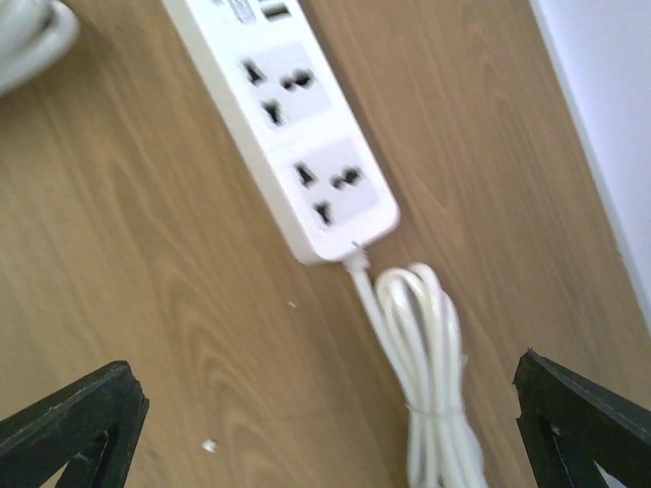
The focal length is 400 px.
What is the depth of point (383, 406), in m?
0.22
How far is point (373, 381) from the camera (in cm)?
21.5
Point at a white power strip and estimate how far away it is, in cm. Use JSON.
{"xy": [256, 53], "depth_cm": 17.3}
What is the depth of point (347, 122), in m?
0.19
